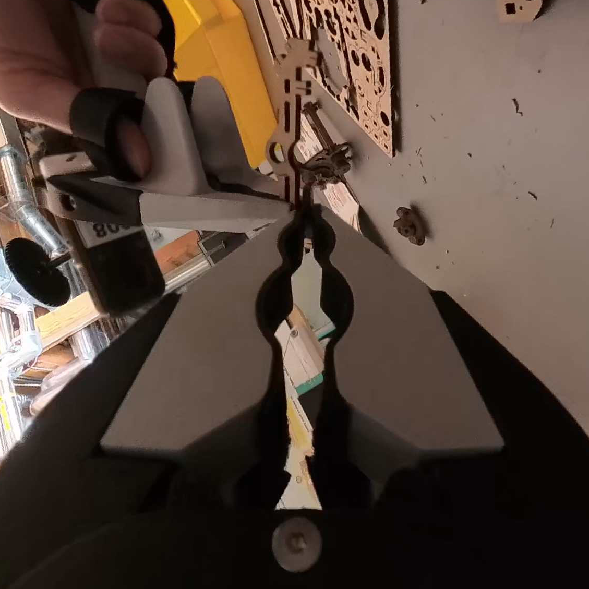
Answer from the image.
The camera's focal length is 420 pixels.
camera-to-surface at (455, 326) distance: 9 centimetres
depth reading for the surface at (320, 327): 249 centimetres
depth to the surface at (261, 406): 7 centimetres
